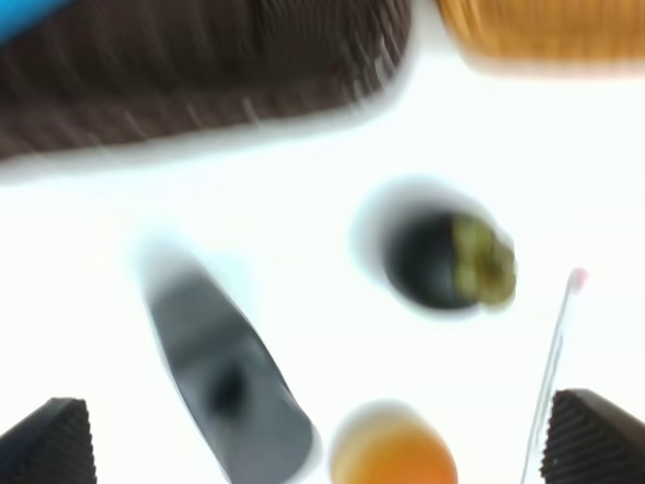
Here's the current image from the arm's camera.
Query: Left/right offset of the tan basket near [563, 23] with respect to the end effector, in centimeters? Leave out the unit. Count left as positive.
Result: -13
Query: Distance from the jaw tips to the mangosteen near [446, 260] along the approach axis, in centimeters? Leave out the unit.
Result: 18
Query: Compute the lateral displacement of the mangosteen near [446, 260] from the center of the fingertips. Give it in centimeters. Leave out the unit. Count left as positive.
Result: -7
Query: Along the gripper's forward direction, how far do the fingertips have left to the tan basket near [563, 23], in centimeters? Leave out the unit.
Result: 26
